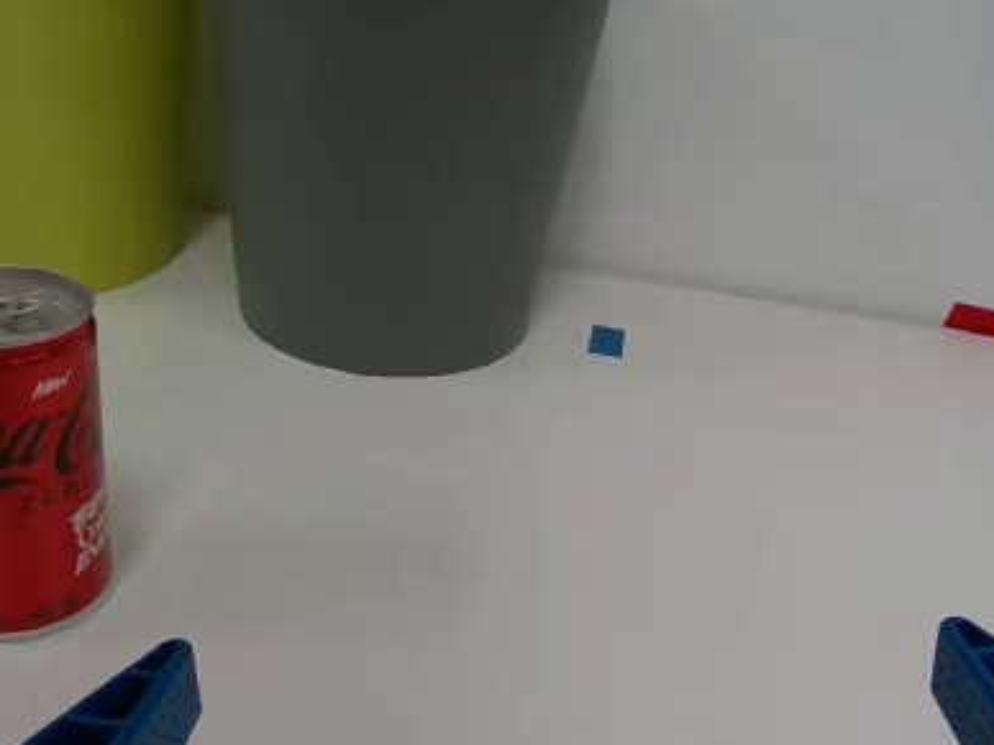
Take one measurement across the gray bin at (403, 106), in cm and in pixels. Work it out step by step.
True size ≈ 16.7 cm
Opposite edges: (213, 93), (567, 149)
Apparent size = sqrt((567 - 213)^2 + (149 - 93)^2) = 358 px
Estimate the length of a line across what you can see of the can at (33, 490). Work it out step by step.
True size ≈ 11.1 cm
Opposite edges: (33, 270), (33, 636)
Apparent size = 636 - 270 = 366 px
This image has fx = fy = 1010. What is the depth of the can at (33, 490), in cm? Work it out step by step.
Depth = focal length * true size / apparent size = 1010 * 11.1 / 366 = 30.6 cm
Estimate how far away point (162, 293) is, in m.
0.542
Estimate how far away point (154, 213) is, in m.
0.544
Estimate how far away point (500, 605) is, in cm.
35.6
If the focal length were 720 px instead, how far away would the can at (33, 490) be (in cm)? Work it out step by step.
Depth = focal length * true size / apparent size = 720 * 11.1 / 366 = 21.8 cm
